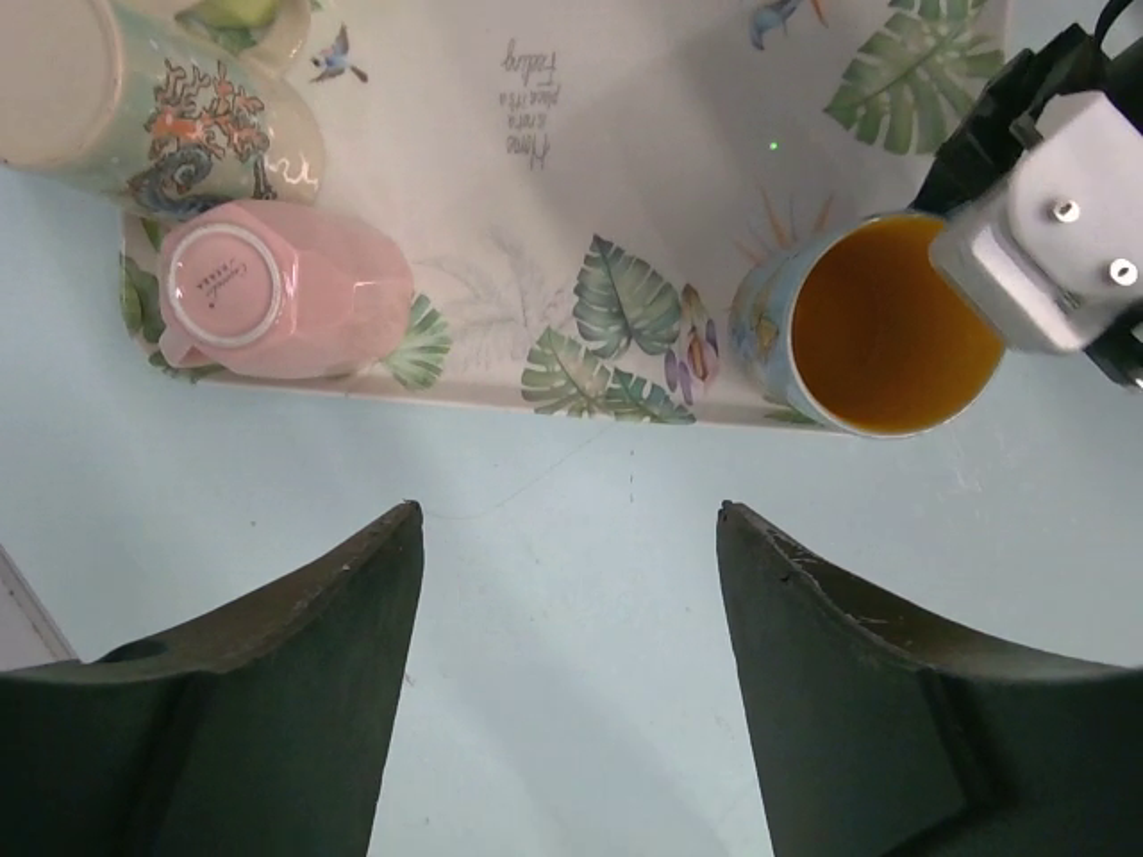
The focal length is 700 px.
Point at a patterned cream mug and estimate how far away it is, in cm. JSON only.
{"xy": [108, 90], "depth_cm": 23.7}
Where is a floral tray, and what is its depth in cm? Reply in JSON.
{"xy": [592, 161], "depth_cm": 36.4}
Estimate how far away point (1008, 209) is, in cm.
16.7
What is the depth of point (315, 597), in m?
0.094
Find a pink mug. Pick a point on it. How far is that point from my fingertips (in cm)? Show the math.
Where the fingertips would meet: pixel (568, 516), depth ≈ 14.9 cm
Pink mug: pixel (266, 297), depth ≈ 27.0 cm
Ahead = object depth − fingertip depth = 27.0 − 14.9 = 12.1 cm
Right of the fingertips ≈ -11.9 cm
Down from the fingertips ≈ -7.1 cm
Straight-line distance = √(ahead² + right² + down²) = √(12.1² + (-11.9)² + (-7.1)²) = 18.4 cm
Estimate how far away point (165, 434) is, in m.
0.399
